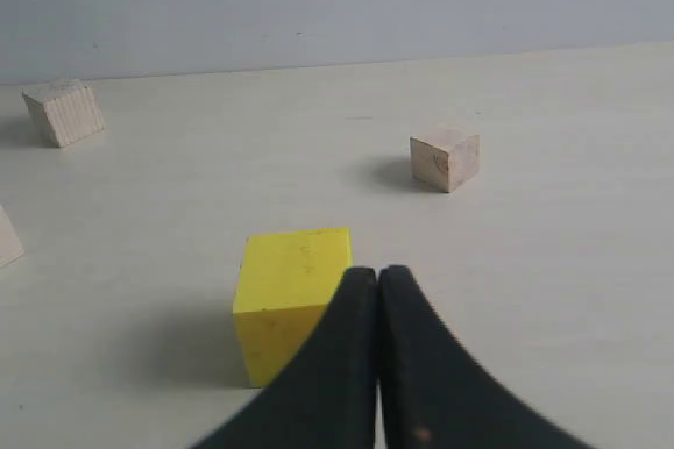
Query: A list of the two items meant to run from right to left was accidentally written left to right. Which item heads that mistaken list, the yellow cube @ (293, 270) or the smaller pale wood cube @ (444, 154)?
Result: the yellow cube
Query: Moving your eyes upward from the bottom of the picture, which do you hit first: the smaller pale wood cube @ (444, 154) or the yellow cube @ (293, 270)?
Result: the yellow cube
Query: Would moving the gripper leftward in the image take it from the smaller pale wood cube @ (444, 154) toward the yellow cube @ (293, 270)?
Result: yes
